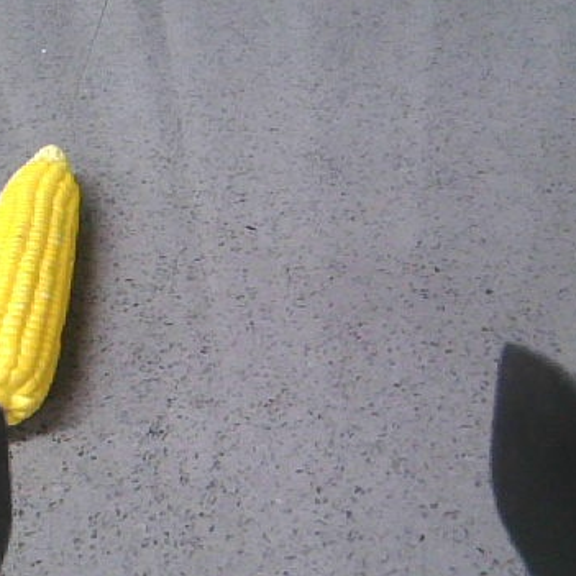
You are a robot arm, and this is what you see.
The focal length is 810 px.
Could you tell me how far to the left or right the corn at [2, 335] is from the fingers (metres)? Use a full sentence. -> To line the gripper up with the corn at [2, 335], it needs to move 0.101 m to the left.
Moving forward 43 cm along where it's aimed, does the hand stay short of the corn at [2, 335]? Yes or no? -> no
